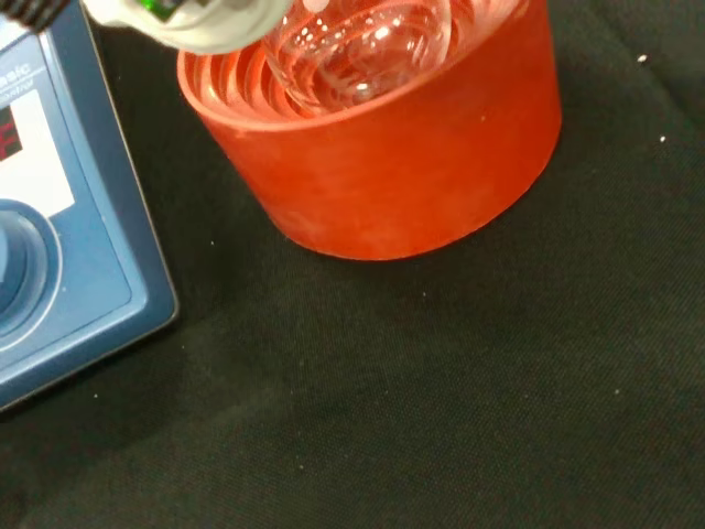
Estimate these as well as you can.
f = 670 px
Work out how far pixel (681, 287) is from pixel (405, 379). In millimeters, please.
Somewhere around 64 millimeters.
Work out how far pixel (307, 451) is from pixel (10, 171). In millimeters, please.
Somewhere around 109 millimeters.
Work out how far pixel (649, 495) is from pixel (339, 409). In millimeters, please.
Somewhere around 67 millimeters.
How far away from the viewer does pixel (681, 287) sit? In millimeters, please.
Around 150 millimeters.
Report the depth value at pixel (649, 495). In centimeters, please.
It's about 12.9 centimeters away.
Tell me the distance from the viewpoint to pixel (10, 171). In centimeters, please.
Depth: 18.1 centimeters.
